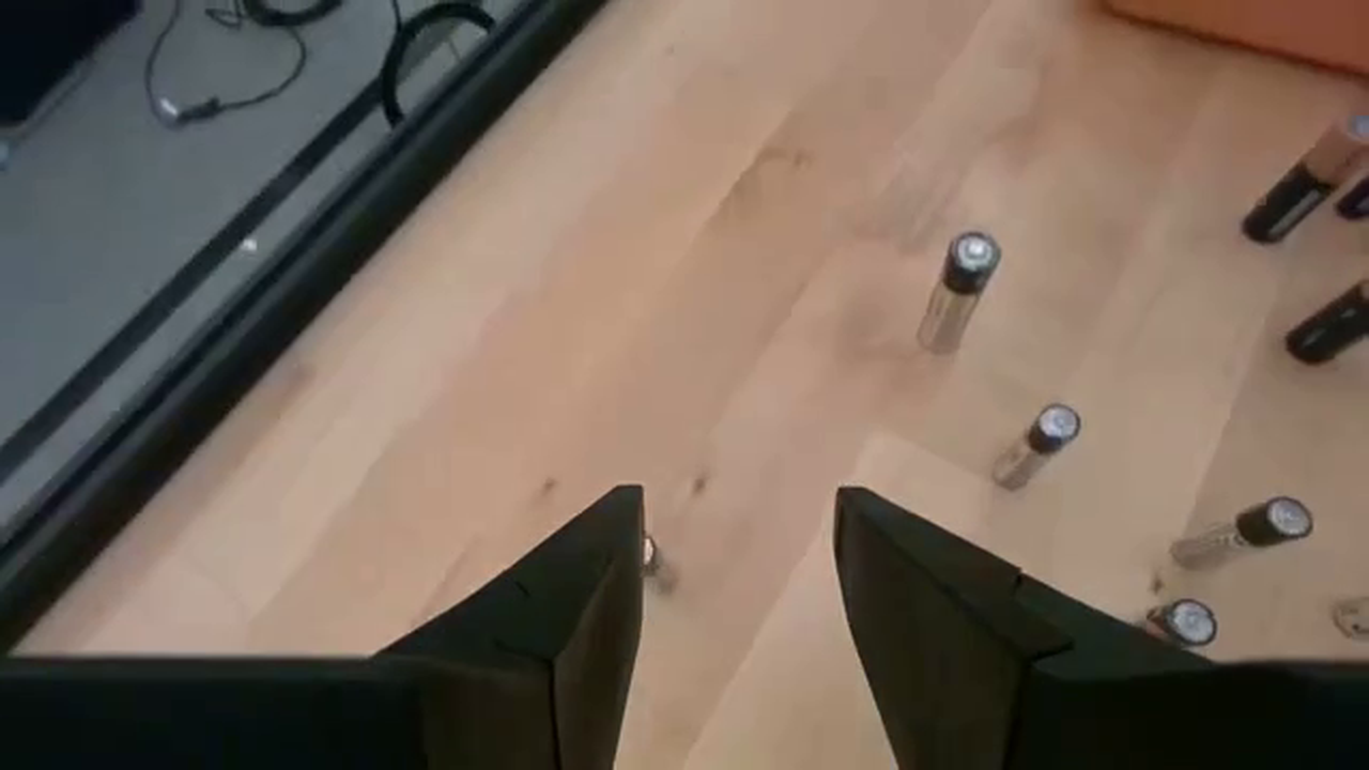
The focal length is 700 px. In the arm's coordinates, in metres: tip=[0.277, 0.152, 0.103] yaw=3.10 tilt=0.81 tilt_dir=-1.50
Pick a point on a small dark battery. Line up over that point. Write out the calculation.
Small dark battery: at (1333, 328)
Going straight down, the gripper lands at: (766, 619)
Gap right in the image ≈ 0.181 m
Gap up in the image ≈ 0.082 m
Image right, in the arm's axes = (cos(yaw), sin(yaw)) = (cos(3.10), sin(3.10)) = (-0.999, 0.042)
Image up, in the arm's axes = (-sin(yaw), cos(yaw)) = (-0.042, -0.999)
Move = gap right × image right + gap up × image up = 0.181 × (-0.999, 0.042) + 0.082 × (-0.042, -0.999) = (-0.184, -0.074) m
Target = tip + move = (0.277, 0.152) + (-0.184, -0.074) = (0.093, 0.078) m
Distance to move = √((-0.184)² + (-0.074)²) = 0.198 m
Lined up before the move (within 0.02 m)? 0.198 ≥ 0.02, so no
